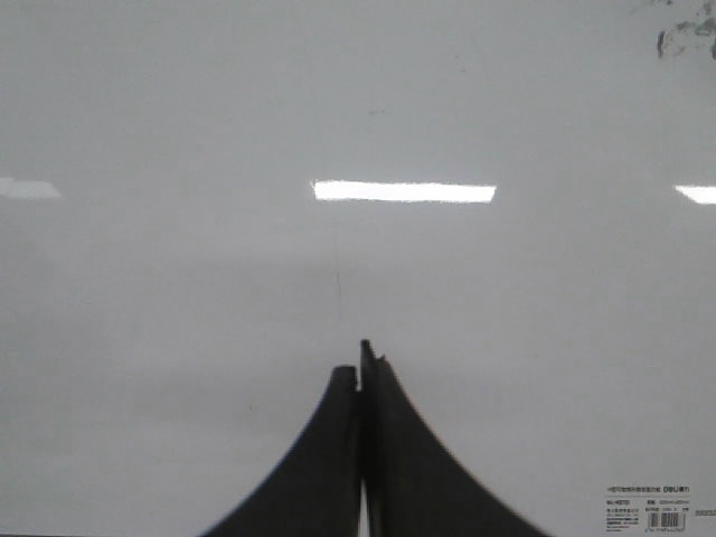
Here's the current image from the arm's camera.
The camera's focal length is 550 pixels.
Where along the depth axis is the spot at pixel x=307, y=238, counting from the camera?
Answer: 307 mm
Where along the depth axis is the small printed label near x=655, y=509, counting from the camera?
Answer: 318 mm
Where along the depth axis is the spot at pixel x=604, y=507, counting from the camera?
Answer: 318 mm
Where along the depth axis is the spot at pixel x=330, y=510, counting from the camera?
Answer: 66 mm
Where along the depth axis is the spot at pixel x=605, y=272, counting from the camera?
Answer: 306 mm
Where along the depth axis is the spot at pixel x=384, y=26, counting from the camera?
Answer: 298 mm
